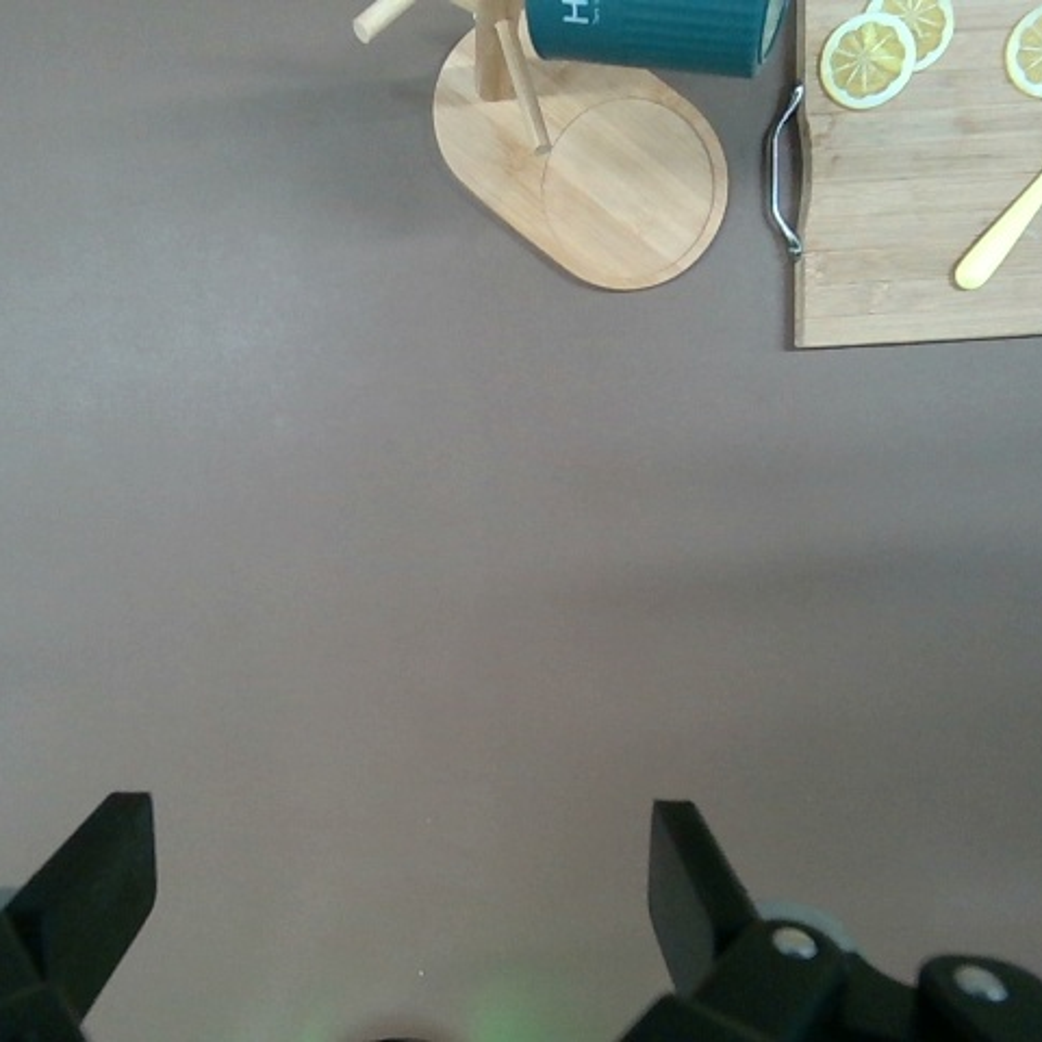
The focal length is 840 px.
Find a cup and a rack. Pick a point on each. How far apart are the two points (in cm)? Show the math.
Cup: at (656, 33), depth ≈ 33.9 cm
Rack: at (621, 194), depth ≈ 58.1 cm
Gap across the image ≈ 4.5 cm
Depth gap = 58.1 - 33.9 = 24.2 cm
Straight-line distance = √(gap across the image² + depth gap²) = √(4.5² + 24.2²) = 24.6 cm
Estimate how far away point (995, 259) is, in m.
0.57
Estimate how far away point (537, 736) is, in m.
0.66
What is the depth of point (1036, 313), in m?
0.59
